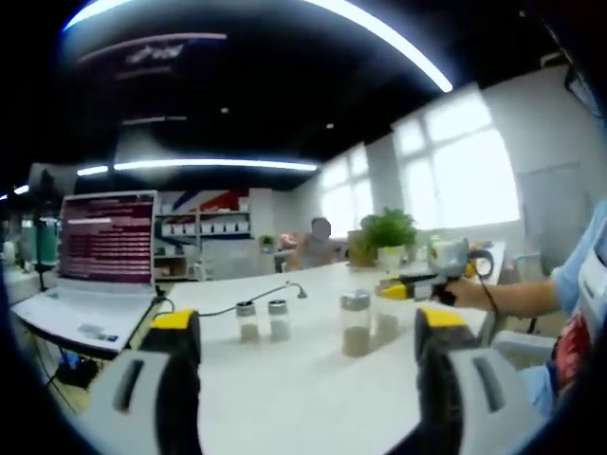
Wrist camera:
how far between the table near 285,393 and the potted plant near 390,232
Roughly 1.02m

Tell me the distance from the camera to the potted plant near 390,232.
Roughly 1.08m

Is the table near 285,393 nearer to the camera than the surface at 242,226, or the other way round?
The table near 285,393

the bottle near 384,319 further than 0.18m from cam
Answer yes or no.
Yes

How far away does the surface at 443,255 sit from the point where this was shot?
Roughly 0.31m

